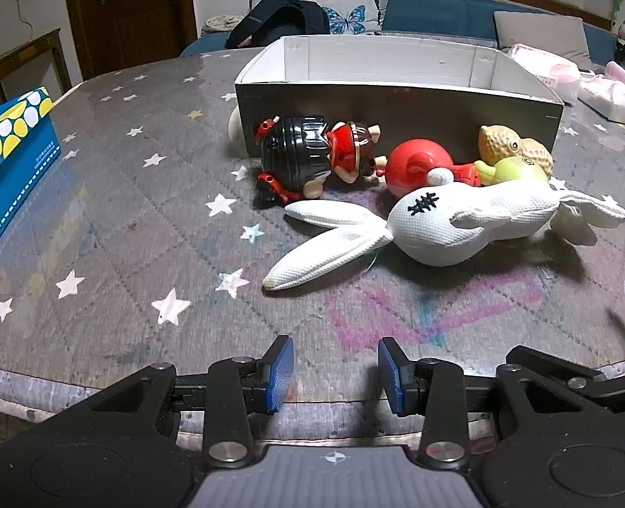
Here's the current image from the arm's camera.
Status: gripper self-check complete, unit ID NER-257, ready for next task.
> is the star-patterned table at (134,223) more distant from the lens than the red ball toy at (411,170)
Format: JSON
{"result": true}
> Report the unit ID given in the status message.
The unit ID is NER-257.
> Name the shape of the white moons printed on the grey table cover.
They are stars, not moons
> What's the z-distance of the open cardboard box at (398,114) from the camera, in cm? Format: JSON
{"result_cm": 27.4}
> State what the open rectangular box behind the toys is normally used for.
Holding or storing things
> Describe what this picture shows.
A black two-fingered gripper faces a grey quilted surface with white stars, where a white long-eared plush and several small toys lie in front of an open box.
> Check: the white plush rabbit at (449,223) nearer than 13 cm to camera? Format: JSON
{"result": false}
